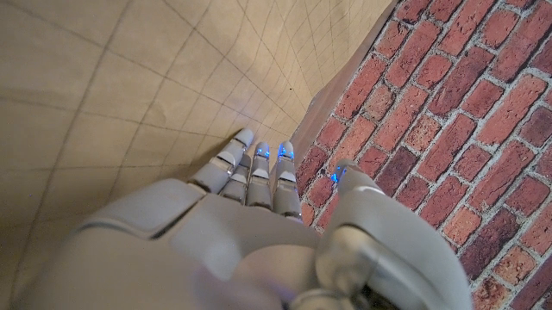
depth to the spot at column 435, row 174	51.2cm
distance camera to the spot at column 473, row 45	50.6cm
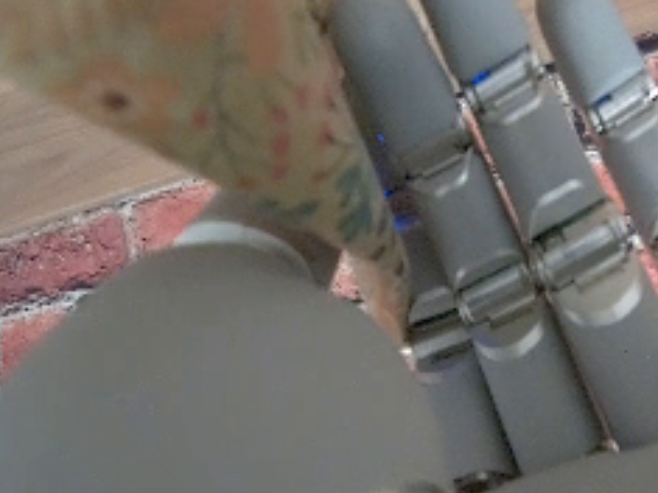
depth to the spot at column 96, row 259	62.1cm
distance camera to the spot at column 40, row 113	47.2cm
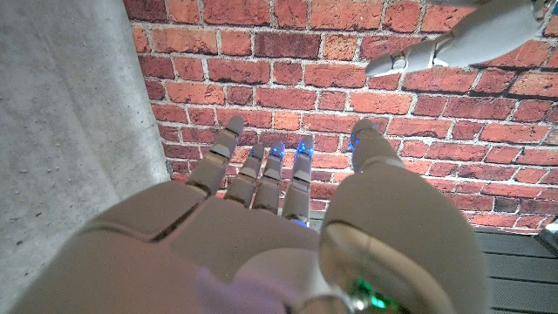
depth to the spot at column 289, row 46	53.9cm
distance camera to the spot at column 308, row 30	51.7cm
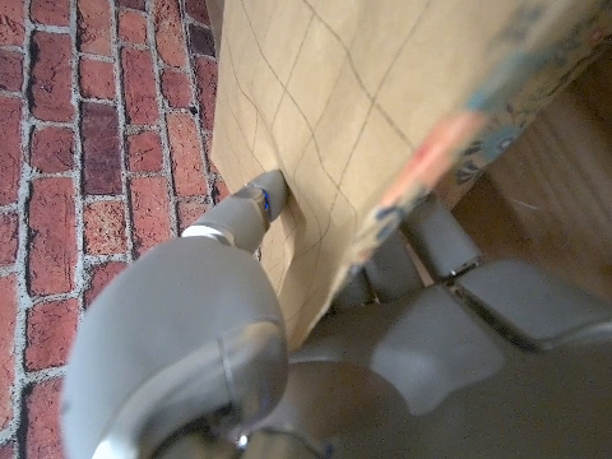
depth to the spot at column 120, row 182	50.6cm
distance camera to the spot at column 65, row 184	47.7cm
